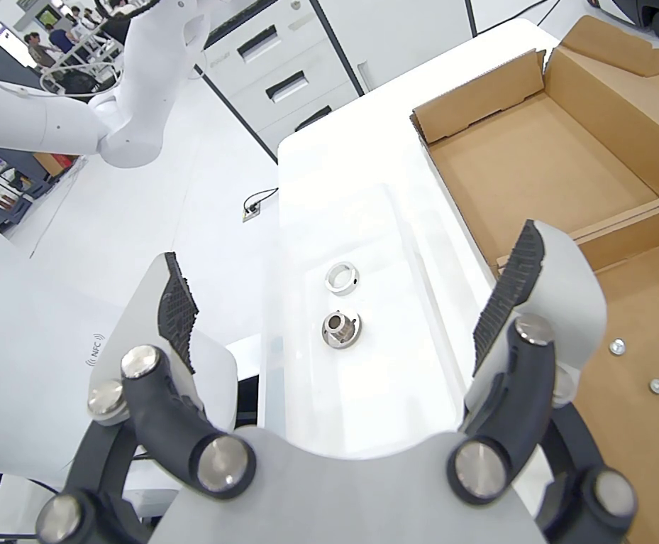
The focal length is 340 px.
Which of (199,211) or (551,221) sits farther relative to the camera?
(199,211)

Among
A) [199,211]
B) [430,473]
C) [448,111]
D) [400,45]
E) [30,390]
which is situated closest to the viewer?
[430,473]

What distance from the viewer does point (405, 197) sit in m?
0.526

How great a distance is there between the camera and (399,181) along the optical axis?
0.548 m

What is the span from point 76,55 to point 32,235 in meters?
2.320

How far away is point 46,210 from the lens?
3.816 m

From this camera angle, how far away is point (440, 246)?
45.2cm

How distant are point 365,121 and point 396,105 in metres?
0.073

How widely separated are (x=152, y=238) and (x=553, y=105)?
2.459 meters

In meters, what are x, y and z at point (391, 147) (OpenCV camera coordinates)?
(0.107, -0.228, 0.600)

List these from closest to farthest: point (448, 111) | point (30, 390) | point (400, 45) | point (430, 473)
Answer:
1. point (430, 473)
2. point (30, 390)
3. point (448, 111)
4. point (400, 45)

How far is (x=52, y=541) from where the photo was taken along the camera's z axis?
0.193 feet

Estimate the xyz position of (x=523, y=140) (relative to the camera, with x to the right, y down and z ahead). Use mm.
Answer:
(282, -193, 460)

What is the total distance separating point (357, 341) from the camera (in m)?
0.450

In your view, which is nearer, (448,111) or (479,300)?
(479,300)

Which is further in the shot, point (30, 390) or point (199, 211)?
point (199, 211)

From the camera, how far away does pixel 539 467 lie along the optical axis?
296mm

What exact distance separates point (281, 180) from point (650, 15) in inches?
68.77

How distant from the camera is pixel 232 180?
225.0 cm

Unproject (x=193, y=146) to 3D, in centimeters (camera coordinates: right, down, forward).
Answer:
(-117.5, -105.3, 285.0)

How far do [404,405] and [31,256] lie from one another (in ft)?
13.627

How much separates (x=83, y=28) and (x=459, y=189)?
582.4 cm

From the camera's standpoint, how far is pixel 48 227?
3.509 metres
